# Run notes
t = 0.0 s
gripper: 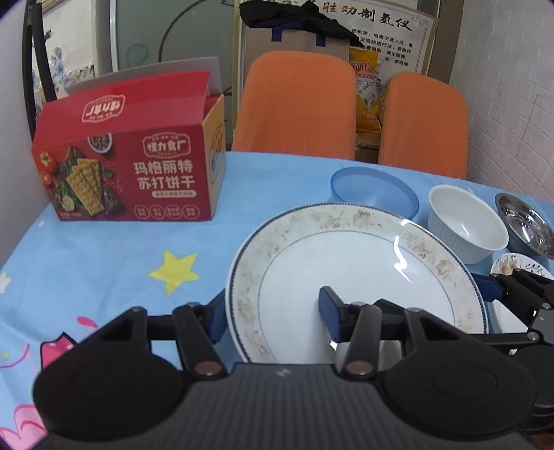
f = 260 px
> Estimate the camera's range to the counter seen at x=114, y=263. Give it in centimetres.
21.1
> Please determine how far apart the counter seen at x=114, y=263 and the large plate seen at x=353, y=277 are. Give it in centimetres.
21.9
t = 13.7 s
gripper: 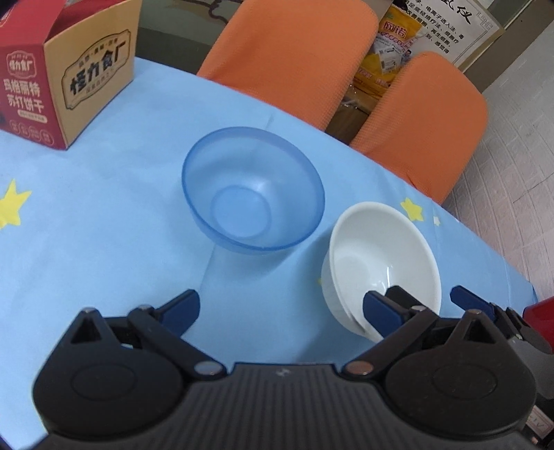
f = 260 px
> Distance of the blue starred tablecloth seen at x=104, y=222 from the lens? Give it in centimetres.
15.0
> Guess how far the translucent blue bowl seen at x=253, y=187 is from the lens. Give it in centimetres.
21.4
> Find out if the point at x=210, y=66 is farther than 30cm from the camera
Yes.
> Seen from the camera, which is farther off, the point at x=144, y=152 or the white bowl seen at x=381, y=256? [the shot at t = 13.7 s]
white bowl seen at x=381, y=256
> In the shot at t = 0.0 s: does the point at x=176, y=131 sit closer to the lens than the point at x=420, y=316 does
No.
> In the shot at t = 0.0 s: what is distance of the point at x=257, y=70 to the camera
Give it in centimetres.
67.2
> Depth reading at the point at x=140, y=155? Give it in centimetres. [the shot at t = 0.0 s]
20.6
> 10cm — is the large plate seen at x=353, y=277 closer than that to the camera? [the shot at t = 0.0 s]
No.
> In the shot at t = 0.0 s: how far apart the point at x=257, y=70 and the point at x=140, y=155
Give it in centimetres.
62.5
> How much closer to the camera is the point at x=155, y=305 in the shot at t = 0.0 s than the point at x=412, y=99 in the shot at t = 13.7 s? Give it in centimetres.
39.3
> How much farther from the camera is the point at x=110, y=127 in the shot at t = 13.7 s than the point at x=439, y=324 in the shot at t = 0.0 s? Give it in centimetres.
10.3
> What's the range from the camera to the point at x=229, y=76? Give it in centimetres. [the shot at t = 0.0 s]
110.1
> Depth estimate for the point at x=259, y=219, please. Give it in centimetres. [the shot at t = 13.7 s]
20.3
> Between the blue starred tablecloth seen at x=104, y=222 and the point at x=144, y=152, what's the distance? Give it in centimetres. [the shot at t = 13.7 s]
7.0
